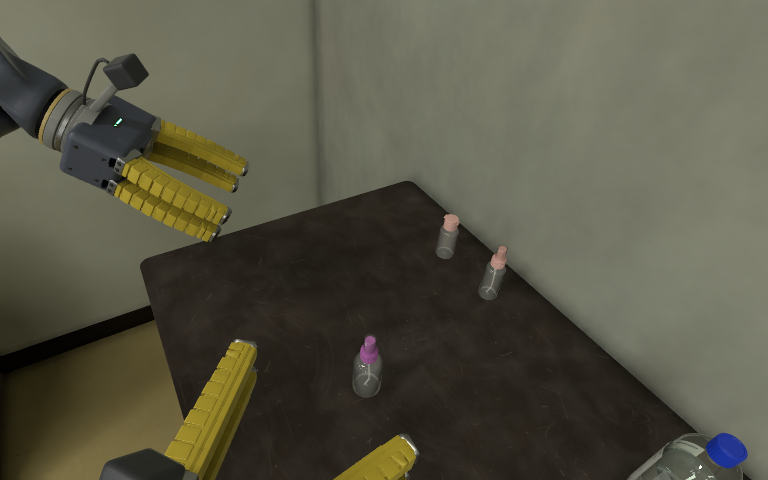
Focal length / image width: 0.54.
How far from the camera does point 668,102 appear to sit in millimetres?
504

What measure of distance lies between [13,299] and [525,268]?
1.40 meters

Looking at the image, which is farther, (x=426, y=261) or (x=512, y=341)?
(x=426, y=261)

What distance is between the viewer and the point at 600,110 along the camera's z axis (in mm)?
578

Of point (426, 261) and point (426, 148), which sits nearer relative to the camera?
point (426, 261)

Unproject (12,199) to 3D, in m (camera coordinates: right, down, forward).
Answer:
(-0.932, -0.102, 1.066)

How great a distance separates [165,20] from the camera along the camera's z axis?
101.5 centimetres

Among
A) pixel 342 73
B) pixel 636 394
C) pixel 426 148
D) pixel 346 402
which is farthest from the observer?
pixel 342 73

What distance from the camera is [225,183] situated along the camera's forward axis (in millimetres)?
525

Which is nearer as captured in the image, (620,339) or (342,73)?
(620,339)

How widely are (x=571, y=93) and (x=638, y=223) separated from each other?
8.06 inches

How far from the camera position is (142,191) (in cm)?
43.7

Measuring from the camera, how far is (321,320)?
699 mm

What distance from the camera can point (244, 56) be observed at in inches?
45.70

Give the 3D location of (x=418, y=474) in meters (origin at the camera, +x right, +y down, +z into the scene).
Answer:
(0.043, 0.294, 0.532)

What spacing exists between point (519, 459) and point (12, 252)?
1336 mm

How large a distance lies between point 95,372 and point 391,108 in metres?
1.24

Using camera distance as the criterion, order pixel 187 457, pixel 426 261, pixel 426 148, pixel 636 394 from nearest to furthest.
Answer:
pixel 187 457
pixel 636 394
pixel 426 261
pixel 426 148

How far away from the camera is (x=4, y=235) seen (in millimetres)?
1105

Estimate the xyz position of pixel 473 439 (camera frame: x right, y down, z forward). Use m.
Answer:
(0.120, 0.268, 0.570)

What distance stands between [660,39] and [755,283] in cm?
30.1

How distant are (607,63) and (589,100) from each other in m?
0.05

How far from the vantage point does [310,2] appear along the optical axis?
1.17 m
